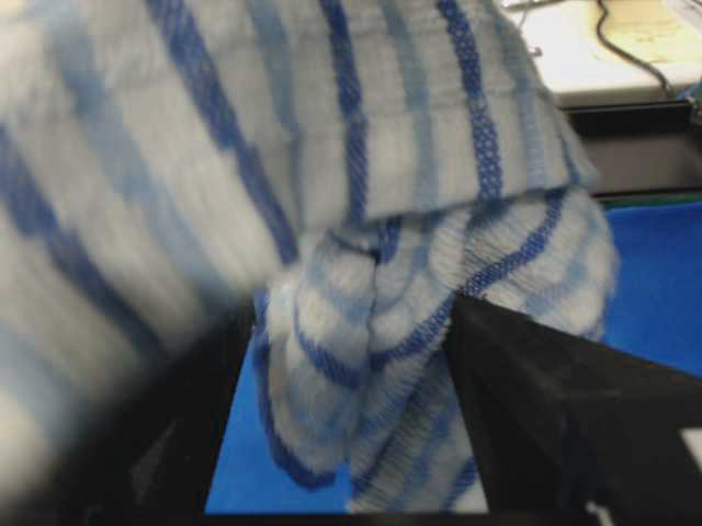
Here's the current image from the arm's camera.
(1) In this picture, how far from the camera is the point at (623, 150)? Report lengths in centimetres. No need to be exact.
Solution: 72 centimetres.
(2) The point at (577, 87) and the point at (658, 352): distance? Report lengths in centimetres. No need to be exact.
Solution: 55 centimetres.
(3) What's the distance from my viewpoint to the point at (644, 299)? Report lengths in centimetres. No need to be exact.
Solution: 53 centimetres.
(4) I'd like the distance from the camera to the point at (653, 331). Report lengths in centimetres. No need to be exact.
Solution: 50 centimetres.
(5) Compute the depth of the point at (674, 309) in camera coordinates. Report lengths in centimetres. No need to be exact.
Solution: 52 centimetres.
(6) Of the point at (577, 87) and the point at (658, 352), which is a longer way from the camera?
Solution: The point at (577, 87).
